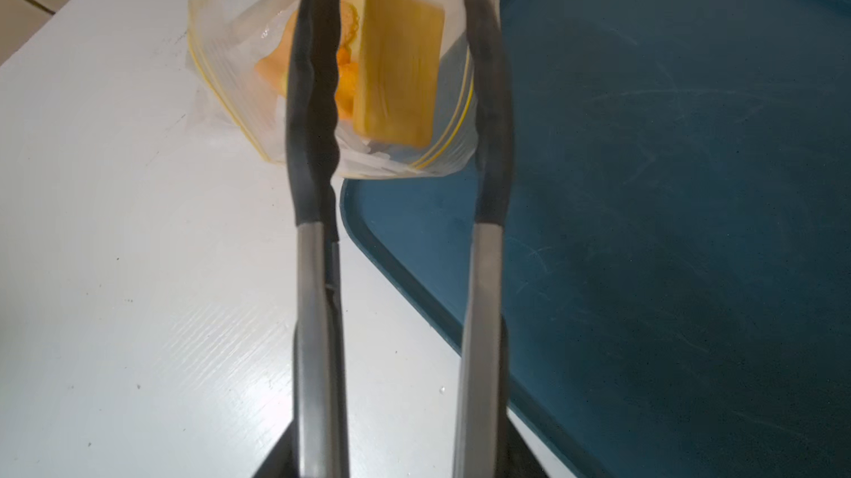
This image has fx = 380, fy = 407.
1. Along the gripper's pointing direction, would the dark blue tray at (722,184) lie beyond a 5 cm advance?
Yes.
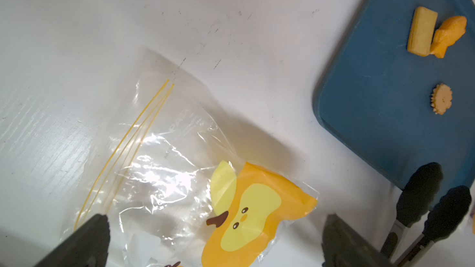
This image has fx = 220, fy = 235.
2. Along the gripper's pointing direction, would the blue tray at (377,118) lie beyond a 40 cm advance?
No.
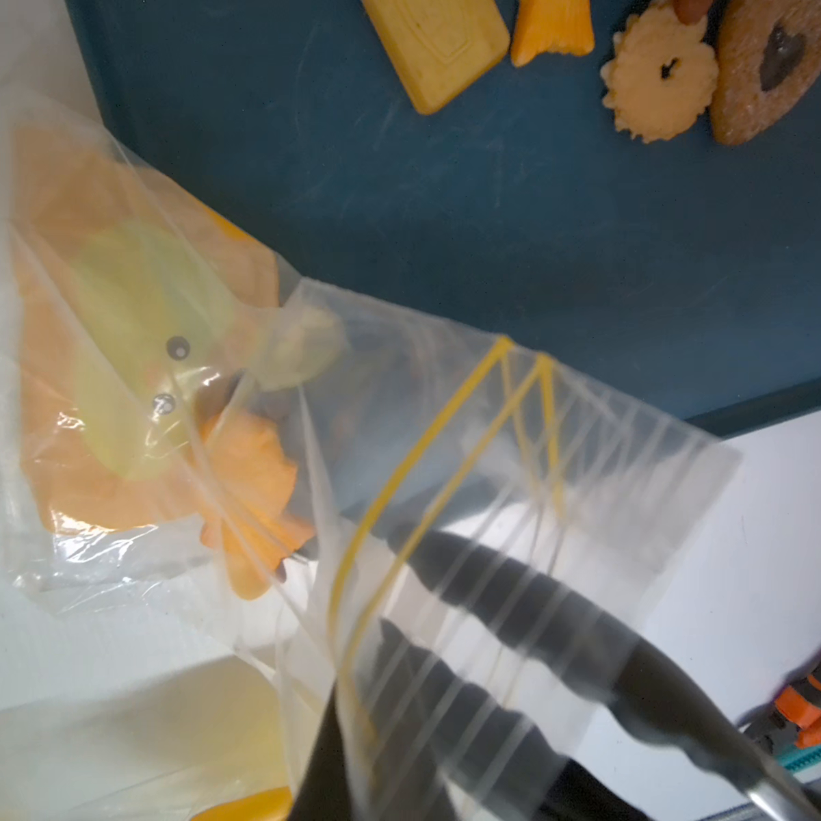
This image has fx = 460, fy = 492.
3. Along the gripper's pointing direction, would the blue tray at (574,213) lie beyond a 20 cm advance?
No.
